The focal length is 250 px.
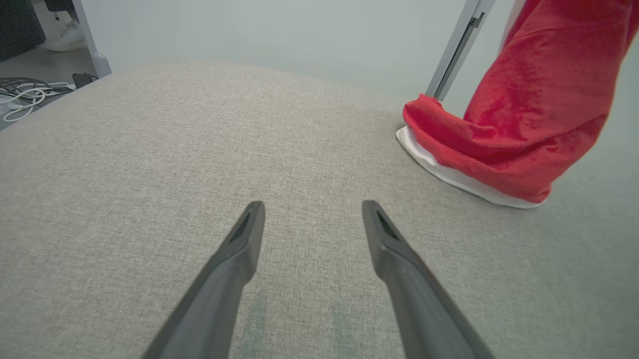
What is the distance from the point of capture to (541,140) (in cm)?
19.8

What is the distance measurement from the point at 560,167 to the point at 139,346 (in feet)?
1.032

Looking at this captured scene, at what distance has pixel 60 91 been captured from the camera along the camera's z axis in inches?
35.13

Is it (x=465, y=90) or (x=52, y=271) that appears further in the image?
(x=465, y=90)

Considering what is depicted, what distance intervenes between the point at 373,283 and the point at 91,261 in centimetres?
17.1

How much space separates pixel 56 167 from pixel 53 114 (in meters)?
0.102

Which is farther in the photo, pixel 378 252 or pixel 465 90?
pixel 465 90

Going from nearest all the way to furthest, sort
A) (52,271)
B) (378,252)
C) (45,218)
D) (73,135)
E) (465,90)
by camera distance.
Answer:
(378,252) < (52,271) < (45,218) < (73,135) < (465,90)

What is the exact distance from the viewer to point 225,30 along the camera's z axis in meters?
0.614

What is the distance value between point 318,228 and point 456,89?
70.7cm

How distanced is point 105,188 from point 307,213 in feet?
0.489

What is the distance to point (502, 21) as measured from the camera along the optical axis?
0.572 meters

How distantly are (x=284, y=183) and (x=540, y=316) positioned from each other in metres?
0.203

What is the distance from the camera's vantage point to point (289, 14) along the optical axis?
23.18 inches

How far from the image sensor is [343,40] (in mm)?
621

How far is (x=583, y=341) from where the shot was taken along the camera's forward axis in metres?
0.149

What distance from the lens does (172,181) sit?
0.617 ft

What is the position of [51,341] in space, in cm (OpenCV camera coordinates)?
(-13.3, 8.4, 11.2)

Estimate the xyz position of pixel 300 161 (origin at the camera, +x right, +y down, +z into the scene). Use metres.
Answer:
(-0.016, -0.011, 0.225)

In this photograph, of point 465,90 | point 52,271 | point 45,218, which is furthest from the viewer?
point 465,90

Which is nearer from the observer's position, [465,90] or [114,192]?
[114,192]

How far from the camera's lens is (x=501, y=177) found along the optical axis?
0.680ft

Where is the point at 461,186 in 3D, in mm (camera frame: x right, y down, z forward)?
(134, 12, 229)
